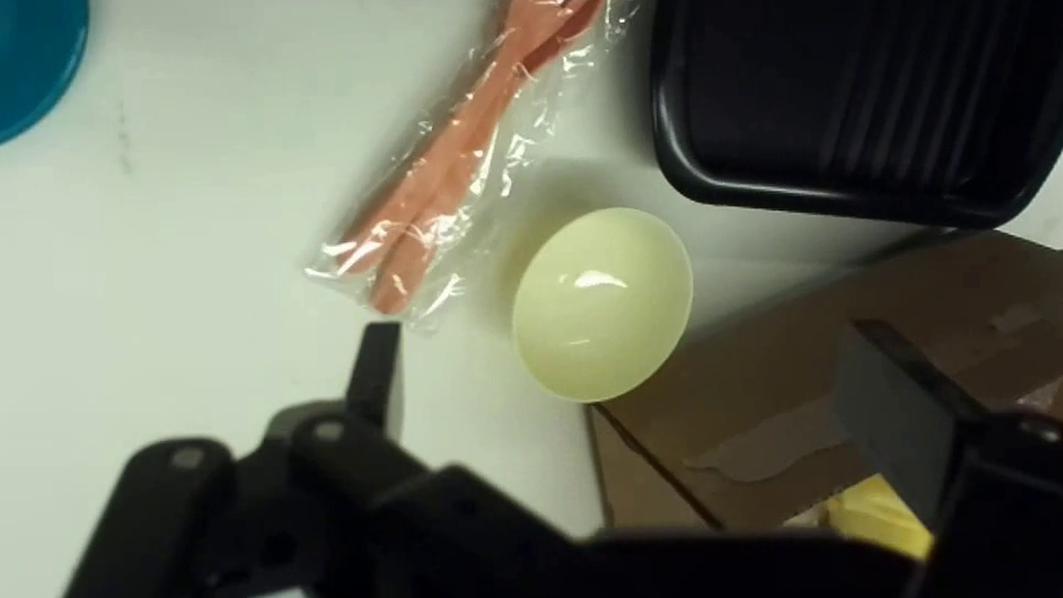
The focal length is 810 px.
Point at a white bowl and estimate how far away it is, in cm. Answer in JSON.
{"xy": [601, 306], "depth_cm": 36.9}
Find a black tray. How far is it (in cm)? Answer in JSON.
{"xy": [856, 47], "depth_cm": 37.4}
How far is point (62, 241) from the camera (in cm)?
28.0
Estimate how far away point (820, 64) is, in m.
0.37
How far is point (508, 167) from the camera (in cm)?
33.2
